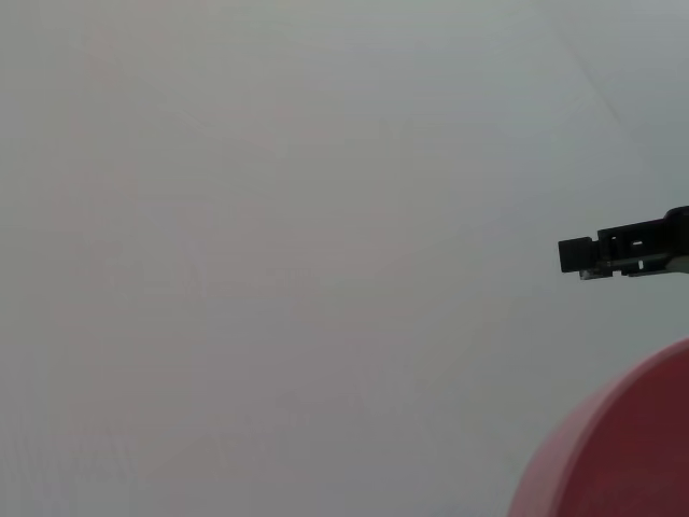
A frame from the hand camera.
Camera distance of the point at (22, 26)? Answer in centimetres. A rough figure will do. 64 centimeters
I'd like the distance from the camera to the point at (589, 155). Answer in centimetres. A rough figure will do. 73 centimeters
How far does the point at (297, 320) lie from the point of view of this shot? Answer in centimetres. A rough figure will do. 58 centimeters
For this image, determine the depth of the point at (242, 291). Answer in centimetres. A rough figure will do. 58 centimeters
Tell me the distance from the viewpoint to the point at (23, 364). Answer in centimetres. A rough figure will do. 52 centimeters
